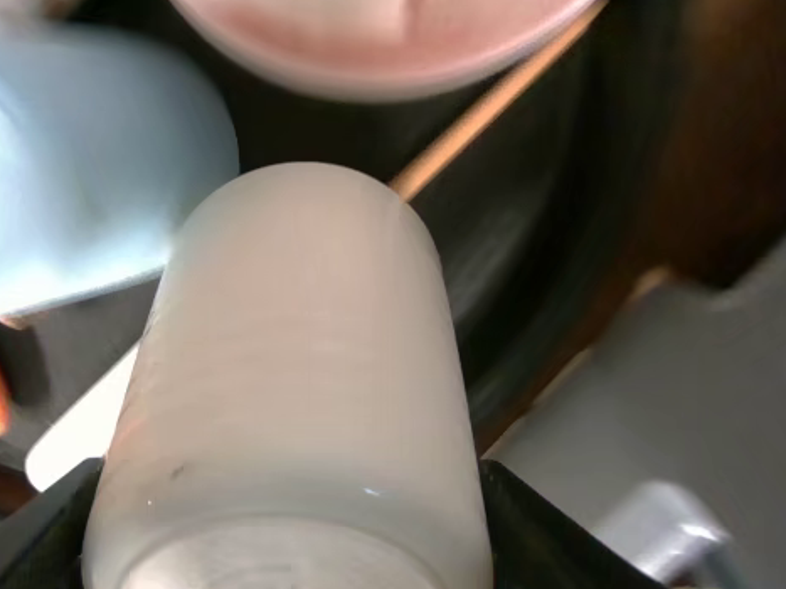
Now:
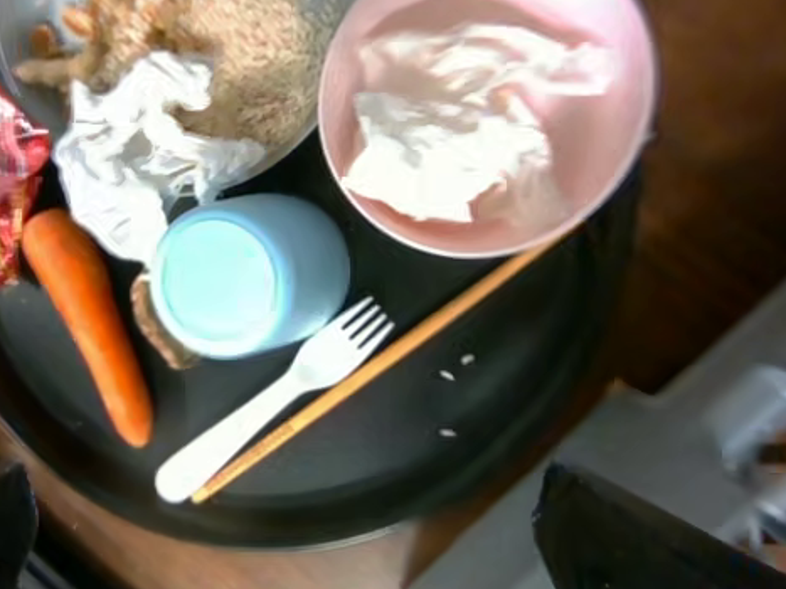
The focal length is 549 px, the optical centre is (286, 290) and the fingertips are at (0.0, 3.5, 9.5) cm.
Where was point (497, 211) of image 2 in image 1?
[451, 9]
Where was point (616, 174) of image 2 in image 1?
out of view
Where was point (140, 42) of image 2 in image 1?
out of view
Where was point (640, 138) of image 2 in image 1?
out of view
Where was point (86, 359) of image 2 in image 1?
out of view
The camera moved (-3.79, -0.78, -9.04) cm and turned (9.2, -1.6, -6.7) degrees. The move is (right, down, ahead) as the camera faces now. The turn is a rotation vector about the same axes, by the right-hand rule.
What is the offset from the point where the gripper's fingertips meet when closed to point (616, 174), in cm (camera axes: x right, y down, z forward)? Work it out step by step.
Match in image 1: out of view, so can't triangulate
Estimated depth ≈ 20.0 cm
Right of the camera ≈ 12.2 cm
Down from the camera ≈ -4.3 cm
From the fingertips = (right, down, depth) − fingertips = (12.2, -4.3, 20.0) − (0.0, 3.5, 9.5) = (12.2, -7.8, 10.5) cm
Between the fingers? no
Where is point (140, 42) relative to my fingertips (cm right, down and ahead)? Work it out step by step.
Match in image 1: out of view, so can't triangulate
Estimated depth ≈ 26.0 cm
Right of the camera = (x − centre x) × depth ÷ focal length = (140 − 286) × 26.0 ÷ 549 = -6.9 cm
Down from the camera = (y − centre y) × depth ÷ focal length = (42 − 290) × 26.0 ÷ 549 = -11.7 cm
From the fingertips = (right, down, depth) − fingertips = (-6.9, -11.7, 26.0) − (0.0, 3.5, 9.5) = (-6.9, -15.2, 16.5) cm
Between the fingers? no
